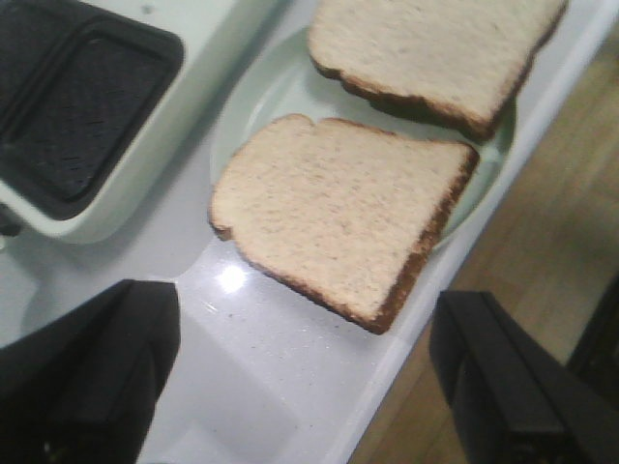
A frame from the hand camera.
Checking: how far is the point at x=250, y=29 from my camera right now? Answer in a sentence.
The depth of the point at x=250, y=29 is 12.9 inches.
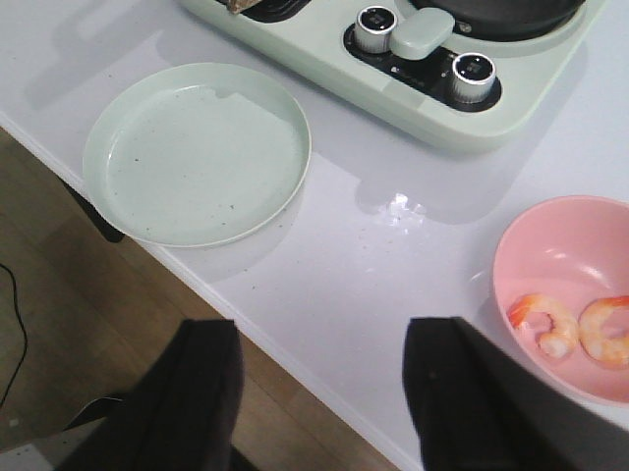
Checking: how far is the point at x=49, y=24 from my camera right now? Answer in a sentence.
The depth of the point at x=49, y=24 is 19.8 inches.
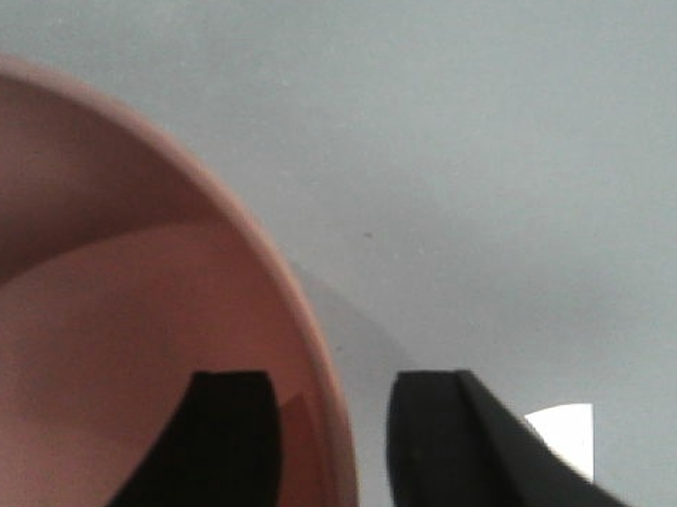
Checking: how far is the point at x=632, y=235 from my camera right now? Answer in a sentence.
The depth of the point at x=632, y=235 is 6.4 inches.
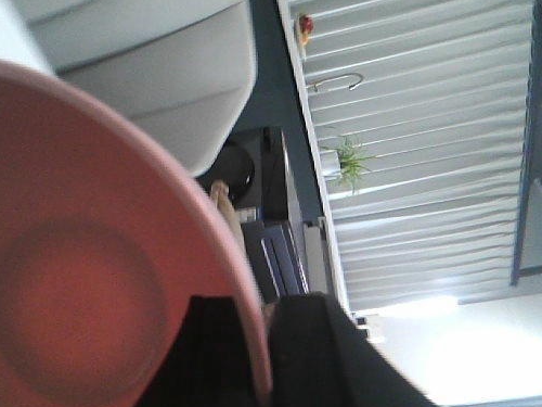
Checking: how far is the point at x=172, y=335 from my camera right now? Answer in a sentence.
The depth of the point at x=172, y=335 is 6.1 inches.
